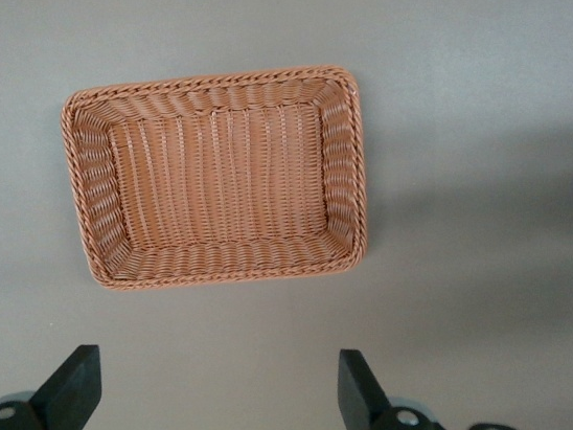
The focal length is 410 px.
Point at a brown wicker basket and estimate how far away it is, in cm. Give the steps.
Location: (208, 177)
Opposite edges: (74, 191), (363, 166)
Span in the image = sqrt((363 - 74)^2 + (191 - 166)^2) = 290 px
Real span ≈ 34.5 cm
Distance from the camera = focal length * real span / span in the image = 410 * 34.5 / 290 = 48.8 cm
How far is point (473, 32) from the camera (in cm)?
50.0
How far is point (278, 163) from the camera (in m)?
0.531
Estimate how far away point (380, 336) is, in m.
0.585
